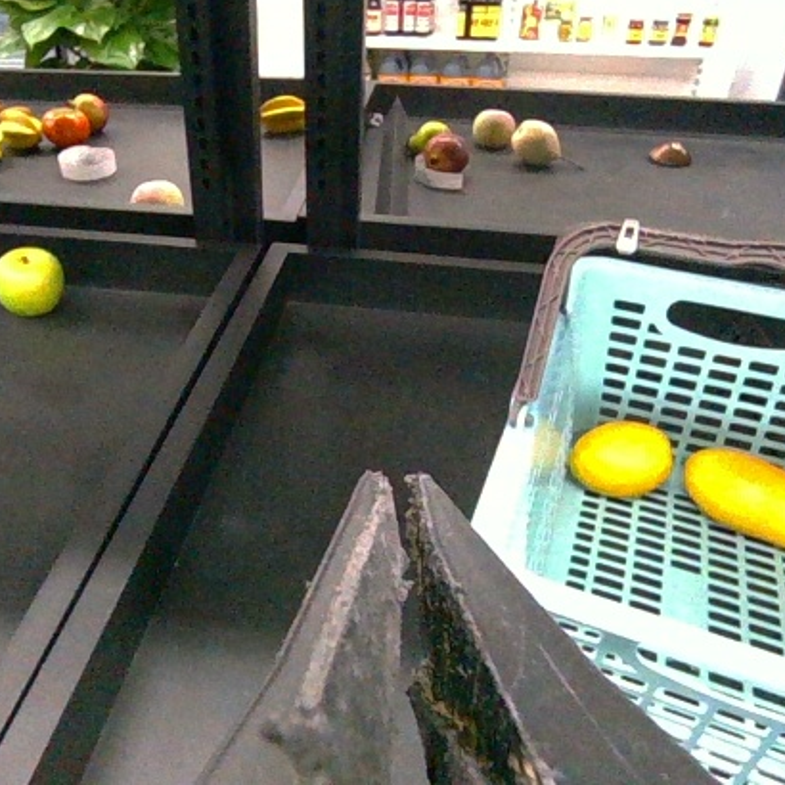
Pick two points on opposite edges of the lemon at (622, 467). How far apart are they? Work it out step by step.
Actual size ≈ 6.3 cm
Edge pixels: (622, 422), (622, 496)
Size in pixels = 496 - 422 = 74 px
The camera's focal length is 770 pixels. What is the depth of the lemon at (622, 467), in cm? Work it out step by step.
Depth = focal length × actual size / size in pixels = 770 × 6.3 / 74 = 65.6 cm
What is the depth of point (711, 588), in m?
0.581
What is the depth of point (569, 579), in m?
0.590
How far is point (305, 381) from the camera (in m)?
0.827
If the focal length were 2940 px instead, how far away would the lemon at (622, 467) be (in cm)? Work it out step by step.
Depth = focal length × actual size / size in pixels = 2940 × 6.3 / 74 = 250.3 cm
